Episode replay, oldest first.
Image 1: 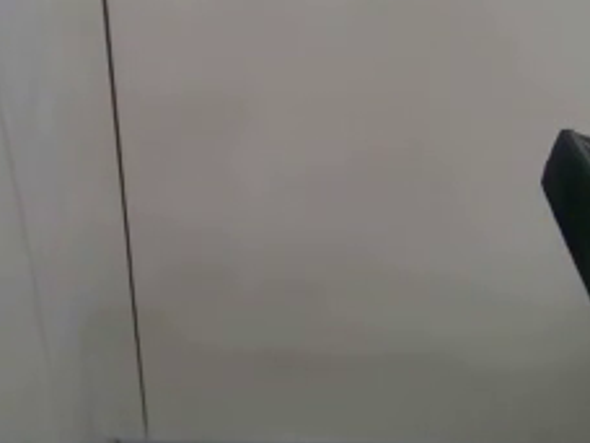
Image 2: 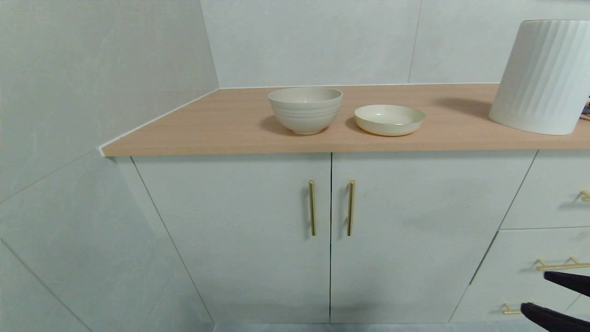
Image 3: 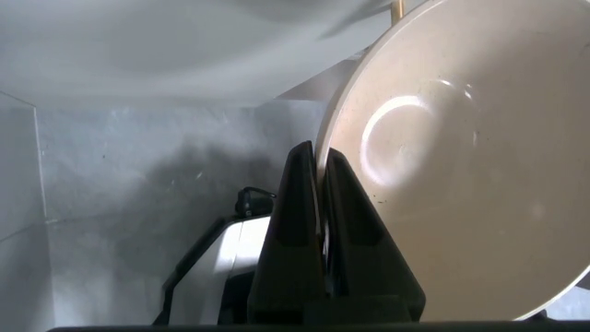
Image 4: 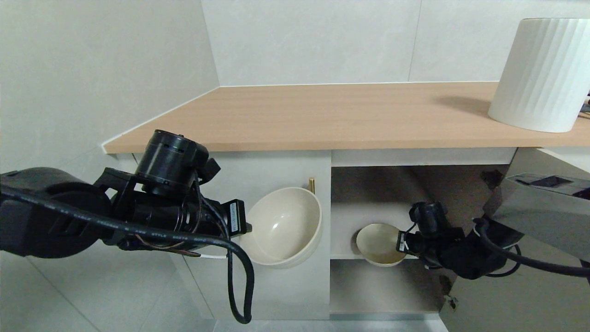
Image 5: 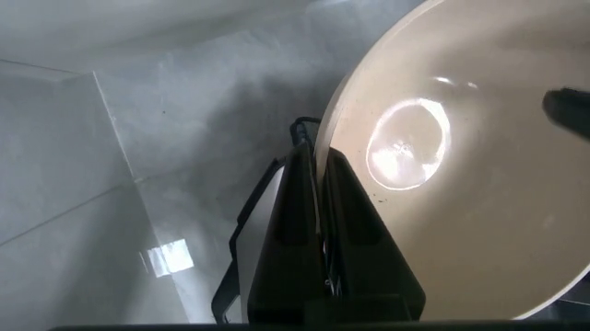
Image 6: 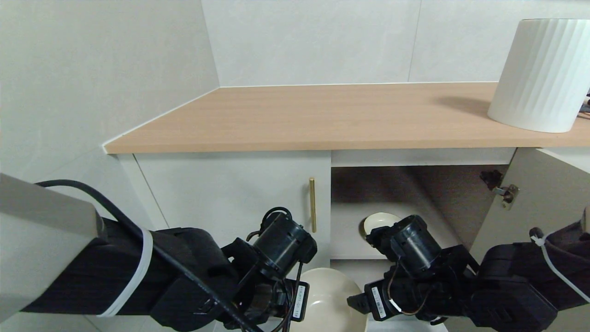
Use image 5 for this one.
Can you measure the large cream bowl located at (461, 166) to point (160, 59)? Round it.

Straight-line distance, the large cream bowl located at (461, 166) to point (160, 59): 61 centimetres.

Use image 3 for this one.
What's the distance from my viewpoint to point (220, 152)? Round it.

From the look of it, point (220, 152) is 75 centimetres from the camera.

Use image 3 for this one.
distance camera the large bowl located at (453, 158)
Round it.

The range from the camera to the large bowl located at (453, 158) is 18 centimetres.

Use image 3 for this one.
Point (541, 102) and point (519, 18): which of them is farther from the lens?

Given point (541, 102) and point (519, 18), the farther one from the lens is point (541, 102).

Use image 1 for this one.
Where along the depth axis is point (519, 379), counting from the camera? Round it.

The distance from the camera to point (519, 379) is 71 centimetres.

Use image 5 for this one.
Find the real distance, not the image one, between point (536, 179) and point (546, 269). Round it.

Between point (536, 179) and point (546, 269), the distance is 5 centimetres.

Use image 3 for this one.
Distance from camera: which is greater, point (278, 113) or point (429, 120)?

As for point (278, 113) and point (429, 120), the farther away is point (278, 113).

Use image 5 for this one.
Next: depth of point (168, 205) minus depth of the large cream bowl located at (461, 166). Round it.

The depth of point (168, 205) exceeds that of the large cream bowl located at (461, 166) by 50 centimetres.

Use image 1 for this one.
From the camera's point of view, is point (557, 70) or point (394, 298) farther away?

Between point (394, 298) and point (557, 70), the one lying at greater depth is point (394, 298).

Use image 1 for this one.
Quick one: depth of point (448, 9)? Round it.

Point (448, 9) has a depth from the camera of 49 centimetres.

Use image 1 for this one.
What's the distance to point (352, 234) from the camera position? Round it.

The distance between the lens and point (352, 234) is 59 centimetres.

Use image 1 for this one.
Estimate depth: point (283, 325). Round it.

Point (283, 325) lies at roughly 64 centimetres from the camera.

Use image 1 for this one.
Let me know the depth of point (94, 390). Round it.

The distance between the camera and point (94, 390) comes out to 66 centimetres.

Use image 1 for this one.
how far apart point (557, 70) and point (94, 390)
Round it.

Taking depth into account, point (557, 70) and point (94, 390) are 41 centimetres apart.

